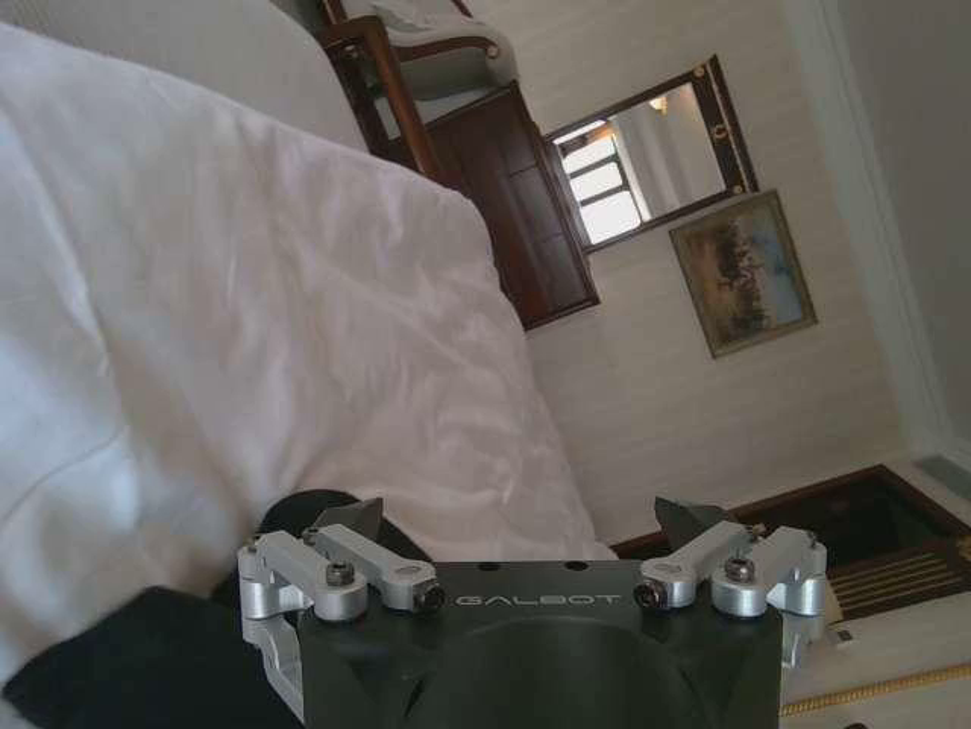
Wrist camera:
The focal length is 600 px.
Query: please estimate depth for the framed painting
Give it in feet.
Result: ~10.8 ft
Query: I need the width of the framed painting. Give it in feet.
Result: ~1.9 ft
